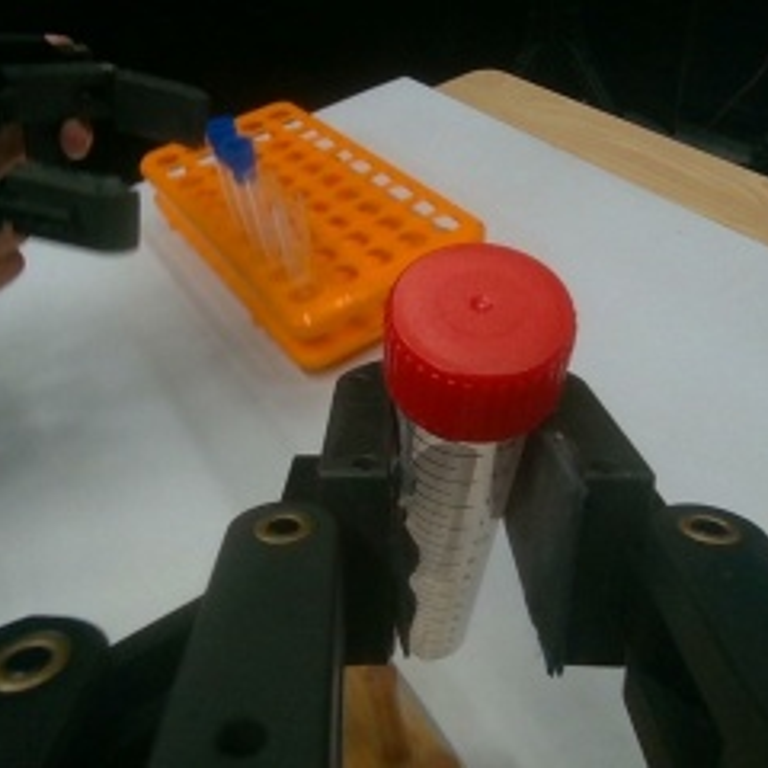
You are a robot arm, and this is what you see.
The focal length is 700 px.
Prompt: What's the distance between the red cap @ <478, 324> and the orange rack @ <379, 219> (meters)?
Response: 0.331

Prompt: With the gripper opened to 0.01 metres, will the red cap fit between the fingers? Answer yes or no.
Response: no

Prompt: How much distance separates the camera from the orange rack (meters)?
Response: 0.395

